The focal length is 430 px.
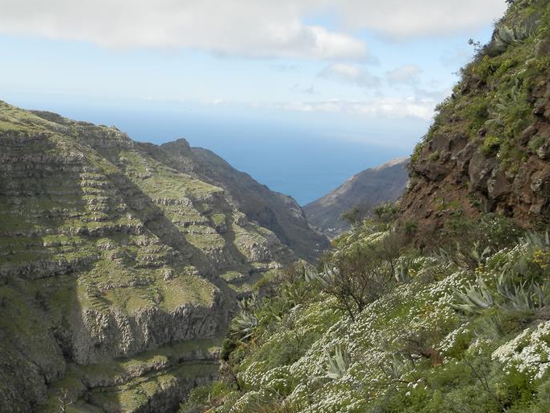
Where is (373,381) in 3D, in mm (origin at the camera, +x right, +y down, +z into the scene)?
(2363, 4178, 10145)

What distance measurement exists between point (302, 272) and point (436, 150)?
1910 cm

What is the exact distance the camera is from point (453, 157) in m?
19.0

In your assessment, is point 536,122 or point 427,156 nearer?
point 536,122

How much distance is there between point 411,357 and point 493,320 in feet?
6.95

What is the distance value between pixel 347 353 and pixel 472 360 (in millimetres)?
5007

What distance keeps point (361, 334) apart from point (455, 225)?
6.16 meters

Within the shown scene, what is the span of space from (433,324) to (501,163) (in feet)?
24.9

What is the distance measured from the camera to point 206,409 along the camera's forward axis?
2089 cm

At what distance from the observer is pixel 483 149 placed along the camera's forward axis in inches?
668

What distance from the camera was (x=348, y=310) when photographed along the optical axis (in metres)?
17.5

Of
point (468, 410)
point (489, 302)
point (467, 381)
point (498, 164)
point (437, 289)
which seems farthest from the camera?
point (498, 164)

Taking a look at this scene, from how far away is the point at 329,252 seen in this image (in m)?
35.5

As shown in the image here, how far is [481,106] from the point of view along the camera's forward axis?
18616mm

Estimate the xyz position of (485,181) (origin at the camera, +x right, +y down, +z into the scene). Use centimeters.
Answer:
(808, -96, 1646)

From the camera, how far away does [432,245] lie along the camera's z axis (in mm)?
18009

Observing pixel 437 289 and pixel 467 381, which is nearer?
pixel 467 381

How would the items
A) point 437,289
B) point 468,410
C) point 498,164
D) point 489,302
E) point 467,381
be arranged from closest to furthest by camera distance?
point 468,410 < point 467,381 < point 489,302 < point 437,289 < point 498,164

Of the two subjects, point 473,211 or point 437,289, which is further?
point 473,211

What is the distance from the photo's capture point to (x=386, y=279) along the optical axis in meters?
17.8

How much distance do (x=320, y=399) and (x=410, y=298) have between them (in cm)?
524

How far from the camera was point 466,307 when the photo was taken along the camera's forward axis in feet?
35.8

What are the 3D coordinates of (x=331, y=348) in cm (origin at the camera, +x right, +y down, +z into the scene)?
(186, 471, 1409)
